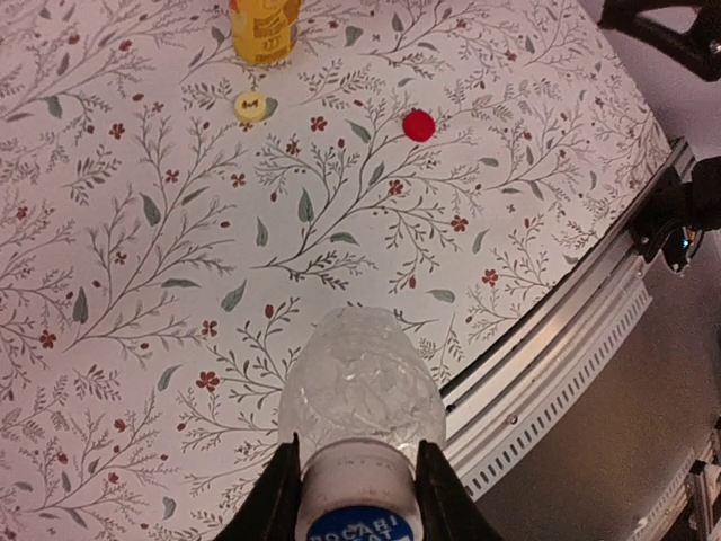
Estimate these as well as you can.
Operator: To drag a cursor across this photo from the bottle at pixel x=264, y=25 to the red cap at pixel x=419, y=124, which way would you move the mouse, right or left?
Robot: Right
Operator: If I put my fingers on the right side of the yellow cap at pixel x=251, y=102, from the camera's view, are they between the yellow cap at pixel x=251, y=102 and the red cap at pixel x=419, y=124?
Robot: Yes
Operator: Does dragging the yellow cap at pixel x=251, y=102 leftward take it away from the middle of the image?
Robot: Yes
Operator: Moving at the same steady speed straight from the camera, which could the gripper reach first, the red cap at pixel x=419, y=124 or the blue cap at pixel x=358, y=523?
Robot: The blue cap
